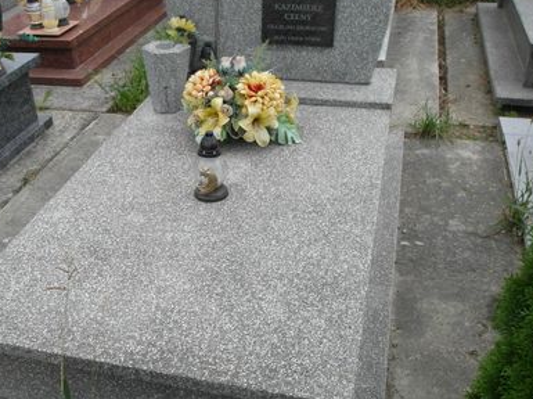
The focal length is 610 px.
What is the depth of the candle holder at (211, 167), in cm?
189.0
